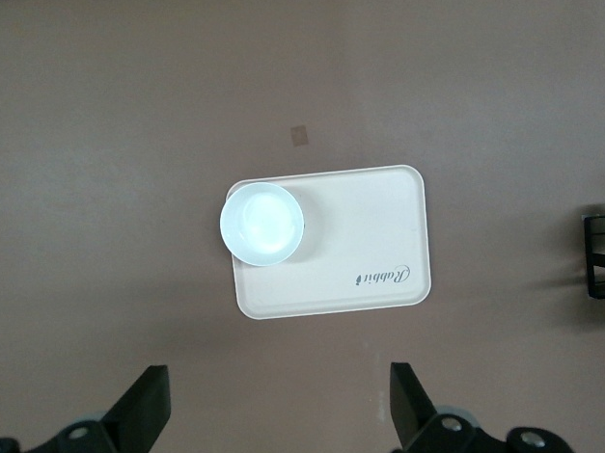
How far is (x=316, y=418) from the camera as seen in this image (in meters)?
0.606

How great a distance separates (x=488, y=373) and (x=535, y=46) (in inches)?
20.34

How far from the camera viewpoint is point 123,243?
23.34 inches

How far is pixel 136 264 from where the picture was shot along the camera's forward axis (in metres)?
0.595

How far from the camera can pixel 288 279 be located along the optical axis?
0.592 meters

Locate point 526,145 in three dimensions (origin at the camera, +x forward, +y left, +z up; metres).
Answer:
(0.574, -0.347, 0.126)

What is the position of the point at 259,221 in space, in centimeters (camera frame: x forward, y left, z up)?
(57.1, 6.6, 0.8)

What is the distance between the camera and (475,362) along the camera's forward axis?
1.957 ft

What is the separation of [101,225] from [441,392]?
609mm

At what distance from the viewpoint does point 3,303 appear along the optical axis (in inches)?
23.66

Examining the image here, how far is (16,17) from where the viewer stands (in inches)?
22.55

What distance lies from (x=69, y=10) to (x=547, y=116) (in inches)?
29.53

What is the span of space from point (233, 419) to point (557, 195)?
0.631m

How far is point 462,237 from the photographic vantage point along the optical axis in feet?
1.919

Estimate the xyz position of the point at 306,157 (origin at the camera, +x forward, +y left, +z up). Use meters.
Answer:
(0.580, -0.006, 0.107)

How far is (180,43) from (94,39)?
13.4cm

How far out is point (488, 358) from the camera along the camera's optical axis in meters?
0.596

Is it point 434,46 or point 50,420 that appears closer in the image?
point 434,46

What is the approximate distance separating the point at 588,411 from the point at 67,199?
904 mm
